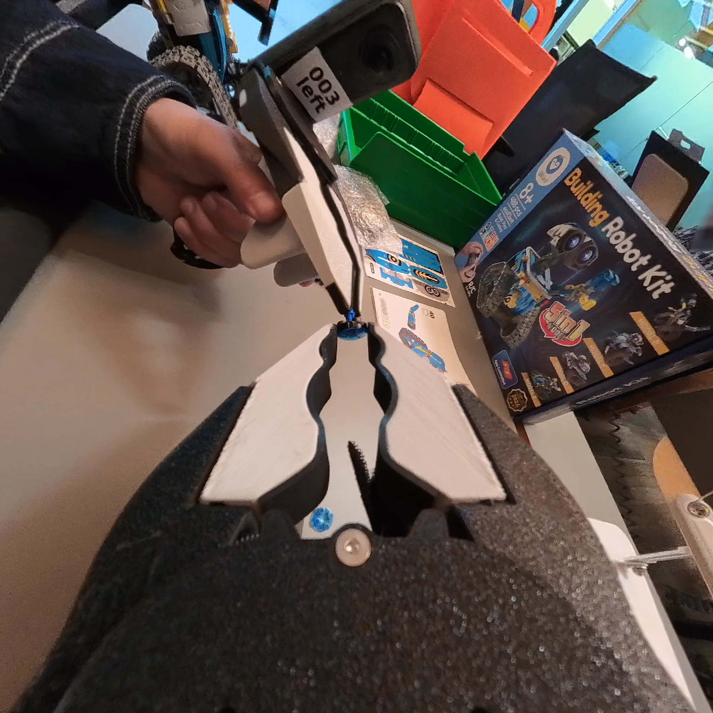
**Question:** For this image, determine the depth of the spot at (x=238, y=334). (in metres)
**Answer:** Depth: 0.264 m.

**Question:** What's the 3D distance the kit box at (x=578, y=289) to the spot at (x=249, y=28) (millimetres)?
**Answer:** Looks like 792 mm.

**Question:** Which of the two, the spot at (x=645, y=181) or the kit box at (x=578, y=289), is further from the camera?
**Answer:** The spot at (x=645, y=181) lies farther out.

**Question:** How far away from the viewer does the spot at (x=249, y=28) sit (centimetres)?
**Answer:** I'd say 60.3 cm.

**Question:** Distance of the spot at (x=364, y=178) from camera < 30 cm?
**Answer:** No

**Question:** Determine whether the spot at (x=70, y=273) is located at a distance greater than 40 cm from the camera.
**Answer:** No

